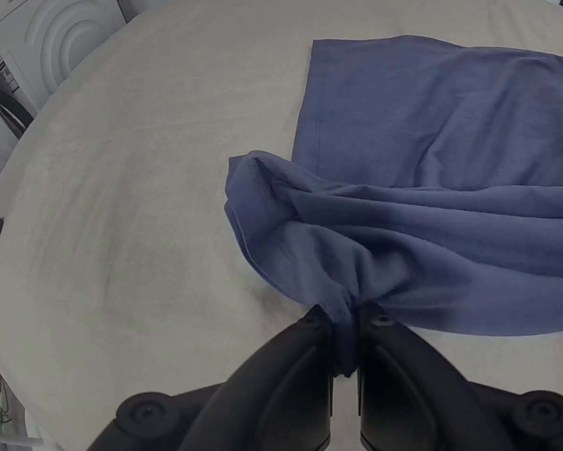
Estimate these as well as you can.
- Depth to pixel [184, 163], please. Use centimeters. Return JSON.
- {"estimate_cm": 23.5}
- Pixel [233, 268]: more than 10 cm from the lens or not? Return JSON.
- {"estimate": true}
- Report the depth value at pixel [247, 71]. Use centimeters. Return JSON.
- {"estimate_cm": 28.6}
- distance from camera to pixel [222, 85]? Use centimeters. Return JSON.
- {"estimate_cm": 28.2}
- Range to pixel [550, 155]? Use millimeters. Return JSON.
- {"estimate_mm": 143}
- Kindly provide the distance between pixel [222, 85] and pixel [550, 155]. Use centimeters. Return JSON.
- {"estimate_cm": 34.7}
